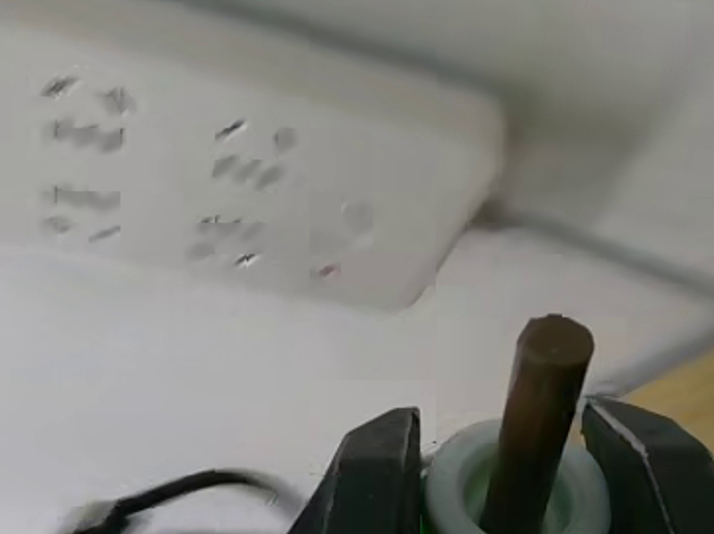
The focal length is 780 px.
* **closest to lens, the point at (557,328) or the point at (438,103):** point at (557,328)
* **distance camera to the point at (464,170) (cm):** 22.2
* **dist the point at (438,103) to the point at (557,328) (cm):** 15.4
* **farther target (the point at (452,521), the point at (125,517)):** point at (125,517)
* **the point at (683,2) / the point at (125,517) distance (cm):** 21.5
